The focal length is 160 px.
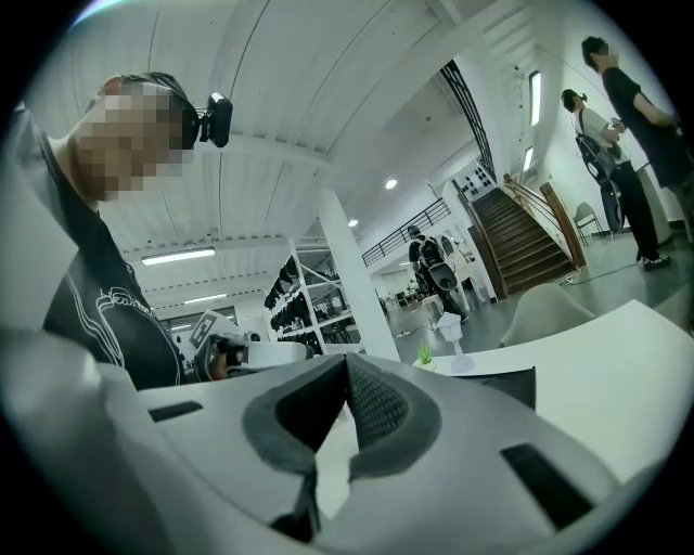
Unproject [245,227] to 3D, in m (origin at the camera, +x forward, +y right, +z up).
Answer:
(2.438, -1.692, 0.806)

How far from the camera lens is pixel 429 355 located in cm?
50.7

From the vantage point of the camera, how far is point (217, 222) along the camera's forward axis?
80.81 inches

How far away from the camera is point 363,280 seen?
176.3cm

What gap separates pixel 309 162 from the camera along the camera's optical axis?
1598mm

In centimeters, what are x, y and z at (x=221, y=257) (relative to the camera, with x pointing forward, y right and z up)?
(291.9, -259.4, 36.8)

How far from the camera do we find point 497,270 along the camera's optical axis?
2.15 m

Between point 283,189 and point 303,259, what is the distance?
1061 mm

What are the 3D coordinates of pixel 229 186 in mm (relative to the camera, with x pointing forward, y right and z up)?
(1624, -1446, 1089)

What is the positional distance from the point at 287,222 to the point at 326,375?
10.086ft

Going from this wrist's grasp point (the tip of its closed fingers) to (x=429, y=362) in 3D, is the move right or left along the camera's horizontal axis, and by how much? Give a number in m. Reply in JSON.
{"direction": "right", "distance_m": 0.300}

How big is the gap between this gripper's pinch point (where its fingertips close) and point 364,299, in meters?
1.62

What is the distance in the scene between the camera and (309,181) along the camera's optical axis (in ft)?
6.85

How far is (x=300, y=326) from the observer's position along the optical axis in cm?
189.7

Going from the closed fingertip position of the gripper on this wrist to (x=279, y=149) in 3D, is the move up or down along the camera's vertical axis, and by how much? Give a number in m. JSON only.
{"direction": "up", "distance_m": 1.324}

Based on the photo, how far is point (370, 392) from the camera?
0.249 feet

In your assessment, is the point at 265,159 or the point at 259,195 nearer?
the point at 265,159

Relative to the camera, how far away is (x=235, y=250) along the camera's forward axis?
2.69 m

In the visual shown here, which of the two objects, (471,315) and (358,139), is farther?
(471,315)

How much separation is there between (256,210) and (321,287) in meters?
1.59

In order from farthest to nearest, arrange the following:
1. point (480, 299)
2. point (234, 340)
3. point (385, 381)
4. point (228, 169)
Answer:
point (480, 299), point (228, 169), point (234, 340), point (385, 381)

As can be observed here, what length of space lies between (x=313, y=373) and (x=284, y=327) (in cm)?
282.1

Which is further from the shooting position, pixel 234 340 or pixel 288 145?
pixel 288 145

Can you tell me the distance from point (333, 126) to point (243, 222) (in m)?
1.93

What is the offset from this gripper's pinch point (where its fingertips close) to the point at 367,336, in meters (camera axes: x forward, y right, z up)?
(1.549, 0.221, -0.593)

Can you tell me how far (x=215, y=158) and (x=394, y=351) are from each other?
9.157ft

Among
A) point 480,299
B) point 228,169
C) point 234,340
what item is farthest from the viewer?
point 480,299
